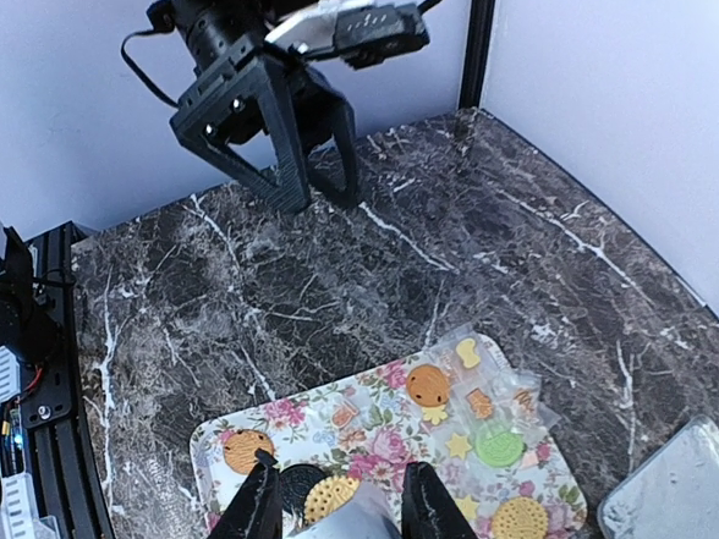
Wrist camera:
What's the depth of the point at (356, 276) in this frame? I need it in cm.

45.6 cm

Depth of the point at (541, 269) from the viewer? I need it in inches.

18.3 in

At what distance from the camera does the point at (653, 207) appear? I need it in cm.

48.7 cm

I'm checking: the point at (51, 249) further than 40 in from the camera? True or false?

false

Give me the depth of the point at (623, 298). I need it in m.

0.435 m

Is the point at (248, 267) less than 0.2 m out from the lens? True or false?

false

